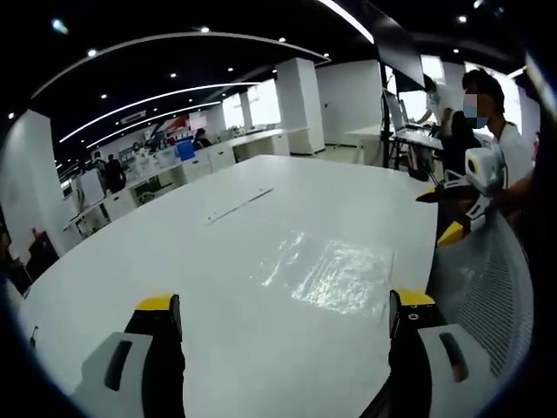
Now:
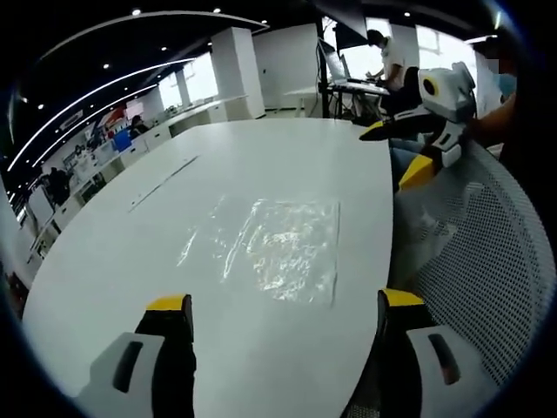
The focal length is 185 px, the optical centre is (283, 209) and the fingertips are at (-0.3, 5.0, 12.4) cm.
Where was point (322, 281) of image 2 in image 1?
[376, 306]
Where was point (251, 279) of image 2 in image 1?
[316, 300]
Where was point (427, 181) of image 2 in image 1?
[457, 242]
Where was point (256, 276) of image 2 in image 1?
[321, 298]
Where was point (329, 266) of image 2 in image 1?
[382, 296]
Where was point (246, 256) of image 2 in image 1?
[314, 281]
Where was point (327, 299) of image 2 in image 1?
[378, 320]
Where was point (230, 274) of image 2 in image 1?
[298, 295]
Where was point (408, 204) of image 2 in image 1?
[444, 259]
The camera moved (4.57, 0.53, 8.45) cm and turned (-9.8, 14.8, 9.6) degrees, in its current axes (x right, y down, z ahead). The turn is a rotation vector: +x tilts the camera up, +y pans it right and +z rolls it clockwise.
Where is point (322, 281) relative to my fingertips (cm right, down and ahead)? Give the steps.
In image 1: (376, 306)
Lens distortion: too large to triangulate
Depth by eye ≈ 19.7 cm
Right of the camera ≈ 4.5 cm
Down from the camera ≈ 8.3 cm
From the fingertips = (right, down, depth) - fingertips = (4.5, 8.3, 19.7) - (-0.3, 5.0, 12.4) = (4.8, 3.3, 7.3) cm
Would the fingertips close on that exact spot? no
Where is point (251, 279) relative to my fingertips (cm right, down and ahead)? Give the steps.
In image 1: (316, 300)
Lens distortion: too large to triangulate
Depth by eye ≈ 21.0 cm
Right of the camera ≈ -3.9 cm
Down from the camera ≈ 8.5 cm
From the fingertips = (right, down, depth) - fingertips = (-3.9, 8.5, 21.0) - (-0.3, 5.0, 12.4) = (-3.6, 3.5, 8.6) cm
Would the fingertips close on that exact spot? no
